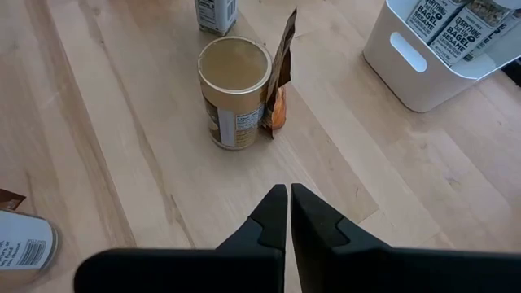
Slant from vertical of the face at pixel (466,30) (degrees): 2°
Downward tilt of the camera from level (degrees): 66°
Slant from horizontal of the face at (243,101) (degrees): 86°
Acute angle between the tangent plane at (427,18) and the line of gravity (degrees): 1°
